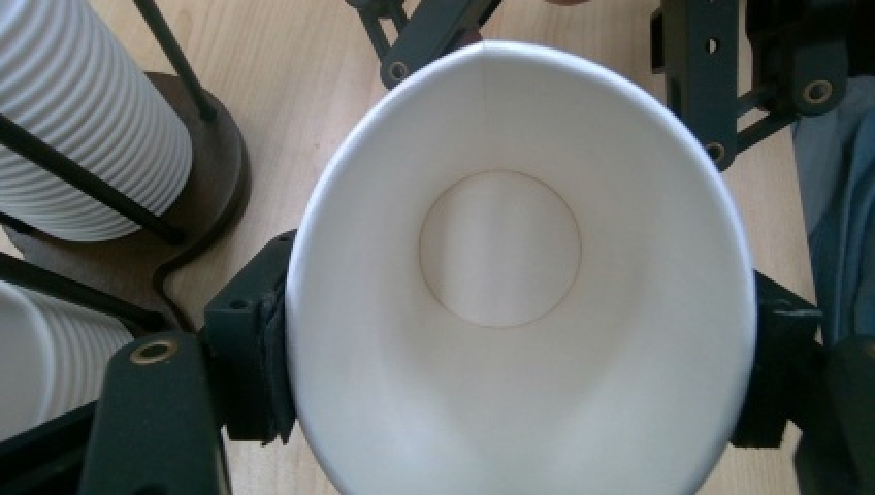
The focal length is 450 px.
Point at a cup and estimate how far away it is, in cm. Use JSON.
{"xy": [506, 256], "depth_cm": 12.5}
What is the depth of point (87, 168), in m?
0.156
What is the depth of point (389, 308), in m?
0.098
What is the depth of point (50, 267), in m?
0.190
